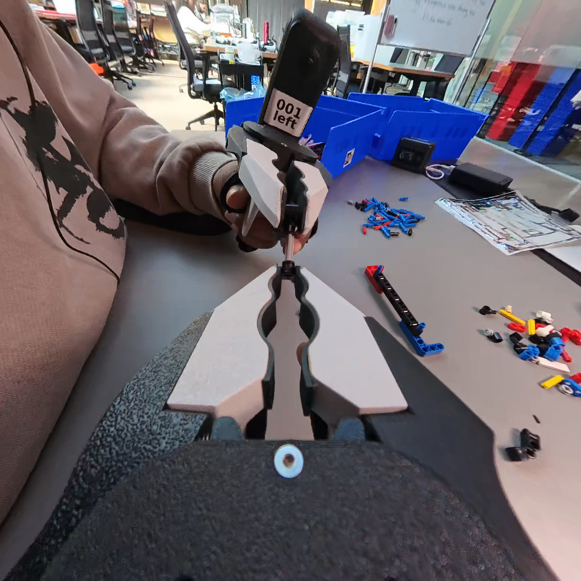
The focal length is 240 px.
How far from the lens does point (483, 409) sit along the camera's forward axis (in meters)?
0.193

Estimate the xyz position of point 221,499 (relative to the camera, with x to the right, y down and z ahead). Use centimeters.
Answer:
(-1.3, 3.8, 4.4)

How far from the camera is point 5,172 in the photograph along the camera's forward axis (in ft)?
0.527

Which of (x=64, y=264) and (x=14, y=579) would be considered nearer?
(x=14, y=579)

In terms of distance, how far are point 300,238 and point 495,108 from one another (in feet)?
19.030

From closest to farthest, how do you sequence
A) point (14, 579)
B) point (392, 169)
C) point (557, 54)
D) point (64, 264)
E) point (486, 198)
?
1. point (14, 579)
2. point (64, 264)
3. point (486, 198)
4. point (392, 169)
5. point (557, 54)

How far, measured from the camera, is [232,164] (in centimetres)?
25.9

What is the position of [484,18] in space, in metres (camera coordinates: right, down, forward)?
(1.699, -2.383, 2.134)

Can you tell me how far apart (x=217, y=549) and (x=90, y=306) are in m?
0.223

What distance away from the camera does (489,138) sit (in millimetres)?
4055

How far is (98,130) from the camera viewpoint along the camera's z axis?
26.7 centimetres

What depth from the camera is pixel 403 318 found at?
0.778 ft

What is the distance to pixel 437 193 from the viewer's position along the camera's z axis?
49.0cm

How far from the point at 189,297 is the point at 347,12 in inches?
196.89

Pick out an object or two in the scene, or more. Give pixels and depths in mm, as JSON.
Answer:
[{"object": "instruction sheet", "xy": [509, 223], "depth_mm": 420}, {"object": "small black connector", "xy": [287, 273], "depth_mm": 137}, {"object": "short grey axle", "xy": [291, 247], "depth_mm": 142}]

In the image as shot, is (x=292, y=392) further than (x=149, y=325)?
No

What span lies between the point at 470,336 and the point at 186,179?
343mm

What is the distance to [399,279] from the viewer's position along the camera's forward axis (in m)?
0.295
